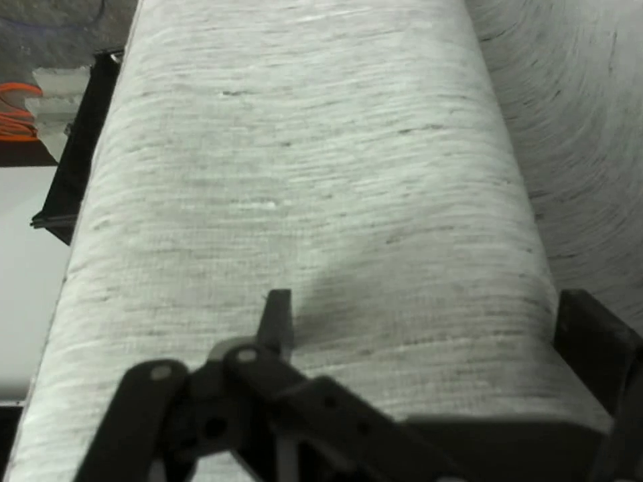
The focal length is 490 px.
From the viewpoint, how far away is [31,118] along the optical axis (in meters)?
1.73

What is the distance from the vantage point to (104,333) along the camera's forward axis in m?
0.17

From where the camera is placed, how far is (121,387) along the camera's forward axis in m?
0.10

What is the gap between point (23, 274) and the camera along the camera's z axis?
1514mm

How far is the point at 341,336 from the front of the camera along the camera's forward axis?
0.16 m

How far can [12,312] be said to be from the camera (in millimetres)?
1456

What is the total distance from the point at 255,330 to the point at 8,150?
6.458 ft

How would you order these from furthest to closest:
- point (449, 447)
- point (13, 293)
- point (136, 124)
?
point (13, 293)
point (136, 124)
point (449, 447)

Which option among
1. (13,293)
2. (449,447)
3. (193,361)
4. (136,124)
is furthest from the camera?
(13,293)

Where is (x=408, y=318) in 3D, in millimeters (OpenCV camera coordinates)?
(29, 27, 166)

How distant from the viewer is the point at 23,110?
1.71 meters

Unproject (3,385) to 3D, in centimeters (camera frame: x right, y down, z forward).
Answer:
(-86.6, 39.5, 134.9)

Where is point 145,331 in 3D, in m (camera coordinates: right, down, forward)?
(-0.059, 0.030, 0.166)

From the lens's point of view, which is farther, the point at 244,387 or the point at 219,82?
the point at 219,82

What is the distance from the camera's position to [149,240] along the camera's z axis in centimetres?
18.4

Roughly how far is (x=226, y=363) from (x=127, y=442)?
29 mm

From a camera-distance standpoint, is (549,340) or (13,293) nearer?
(549,340)

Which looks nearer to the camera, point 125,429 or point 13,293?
point 125,429

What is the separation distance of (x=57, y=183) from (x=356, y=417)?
1299 mm

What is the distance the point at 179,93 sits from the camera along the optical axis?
0.23 metres

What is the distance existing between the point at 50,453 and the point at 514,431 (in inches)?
5.22

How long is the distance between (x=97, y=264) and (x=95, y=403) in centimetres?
5.1

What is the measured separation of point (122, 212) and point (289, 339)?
0.09m
